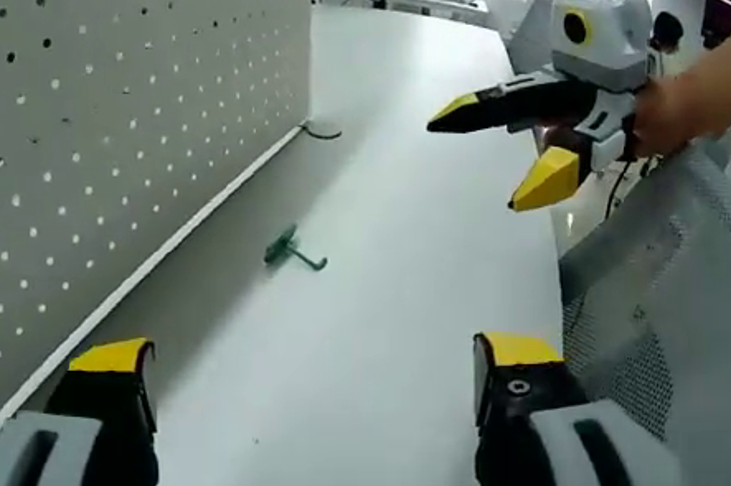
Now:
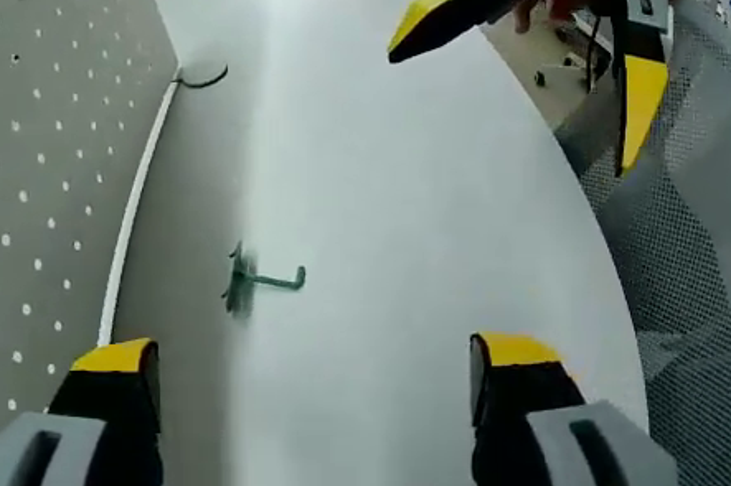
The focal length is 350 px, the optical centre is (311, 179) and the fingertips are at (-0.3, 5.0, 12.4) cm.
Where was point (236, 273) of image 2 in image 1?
[281, 242]
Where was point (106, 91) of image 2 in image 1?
[242, 112]
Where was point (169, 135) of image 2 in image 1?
[276, 160]
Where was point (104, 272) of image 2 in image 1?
[170, 231]
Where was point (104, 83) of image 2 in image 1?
[244, 106]
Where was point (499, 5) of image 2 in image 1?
[518, 119]
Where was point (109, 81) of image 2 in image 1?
[247, 107]
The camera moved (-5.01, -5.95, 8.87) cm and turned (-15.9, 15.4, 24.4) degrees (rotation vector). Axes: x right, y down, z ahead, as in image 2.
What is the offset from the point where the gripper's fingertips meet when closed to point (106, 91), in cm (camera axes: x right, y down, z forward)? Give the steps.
In image 1: (242, 112)
Lens distortion: too large to triangulate
Depth by eye: about 21.8 cm
Right of the camera: about -15.0 cm
Down from the camera: about -6.5 cm
Offset = (right, down, depth) - fingertips = (-15.0, -6.5, 21.8) - (-0.3, 5.0, 12.4) = (-14.7, -11.5, 9.4) cm
Would the fingertips close on that exact spot? no
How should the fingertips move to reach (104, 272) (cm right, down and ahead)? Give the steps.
In image 1: (170, 231)
Lens distortion: too large to triangulate
Depth by eye: about 20.0 cm
Right of the camera: about -13.9 cm
Down from the camera: about 6.3 cm
Offset = (right, down, depth) - fingertips = (-13.9, 6.3, 20.0) - (-0.3, 5.0, 12.4) = (-13.6, 1.3, 7.6) cm
Would the fingertips close on that exact spot? no
